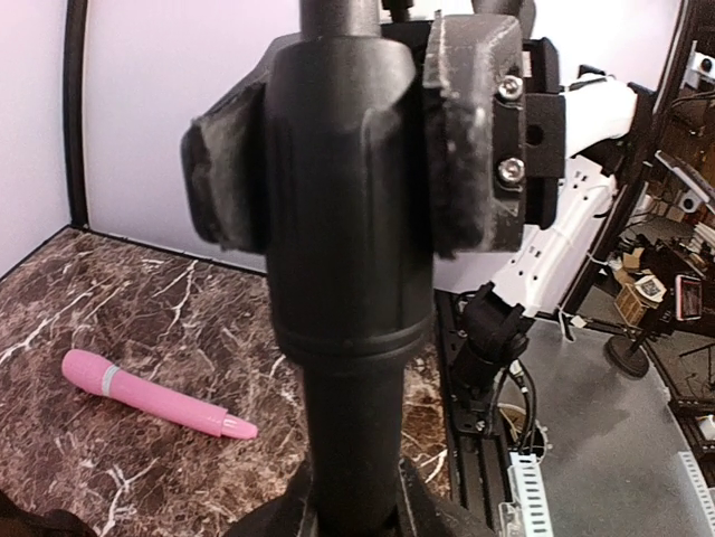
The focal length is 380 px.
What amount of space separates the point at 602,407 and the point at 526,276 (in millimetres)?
317

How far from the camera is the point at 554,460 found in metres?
0.41

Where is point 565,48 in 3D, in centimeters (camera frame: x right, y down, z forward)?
(33.1, -33.6, 45.0)

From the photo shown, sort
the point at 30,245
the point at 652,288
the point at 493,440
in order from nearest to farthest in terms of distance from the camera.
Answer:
the point at 493,440, the point at 30,245, the point at 652,288

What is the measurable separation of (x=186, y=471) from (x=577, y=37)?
0.76 meters

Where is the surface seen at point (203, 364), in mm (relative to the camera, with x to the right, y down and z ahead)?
(-179, 116, 443)

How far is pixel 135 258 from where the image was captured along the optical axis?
579 mm

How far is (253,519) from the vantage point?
0.06 m

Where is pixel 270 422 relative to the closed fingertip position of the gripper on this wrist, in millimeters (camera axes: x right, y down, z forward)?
(-88, 115, 306)

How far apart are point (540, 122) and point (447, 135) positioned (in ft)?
0.29

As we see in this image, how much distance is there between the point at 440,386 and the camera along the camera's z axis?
500mm

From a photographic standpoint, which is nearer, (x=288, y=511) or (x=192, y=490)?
(x=288, y=511)

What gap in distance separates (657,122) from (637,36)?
0.478ft

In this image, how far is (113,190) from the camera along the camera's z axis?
0.65m

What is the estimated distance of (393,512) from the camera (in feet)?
0.23

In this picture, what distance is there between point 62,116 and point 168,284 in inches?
15.80

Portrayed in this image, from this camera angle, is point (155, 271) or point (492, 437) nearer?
point (492, 437)

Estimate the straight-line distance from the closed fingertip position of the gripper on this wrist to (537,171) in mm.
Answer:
108

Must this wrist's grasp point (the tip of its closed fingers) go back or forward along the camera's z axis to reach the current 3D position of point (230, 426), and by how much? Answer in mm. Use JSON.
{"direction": "forward", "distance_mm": 267}

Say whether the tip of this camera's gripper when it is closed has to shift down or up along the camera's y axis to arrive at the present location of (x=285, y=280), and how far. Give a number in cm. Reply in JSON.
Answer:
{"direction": "up", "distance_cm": 5.3}

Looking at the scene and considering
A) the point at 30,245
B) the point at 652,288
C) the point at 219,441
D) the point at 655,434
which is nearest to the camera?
the point at 219,441

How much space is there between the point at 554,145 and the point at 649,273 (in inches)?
143.39

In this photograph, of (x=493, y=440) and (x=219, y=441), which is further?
(x=493, y=440)

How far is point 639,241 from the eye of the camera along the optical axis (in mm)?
3083

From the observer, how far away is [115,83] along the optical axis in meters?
0.54

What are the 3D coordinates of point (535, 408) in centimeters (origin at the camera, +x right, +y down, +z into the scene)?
(26.5, 19.5, 47.3)

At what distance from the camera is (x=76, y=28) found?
0.46 m
